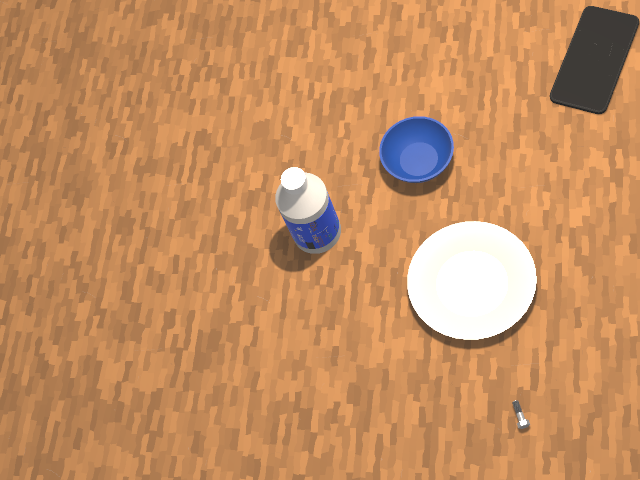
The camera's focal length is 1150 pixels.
I'd like the distance from the camera to the phone located at (594, 59).
=> roughly 1.51m
Depth to the plate located at (471, 280), please.
=> roughly 1.42m
What's the distance from my viewpoint to the bowl located at (416, 149)?
=> roughly 1.51m
I'm wondering how far the phone located at (594, 59) is from the plate located at (471, 280).
=> roughly 0.35m
Distance of the spot at pixel (522, 284) from the lens?
=> roughly 1.39m
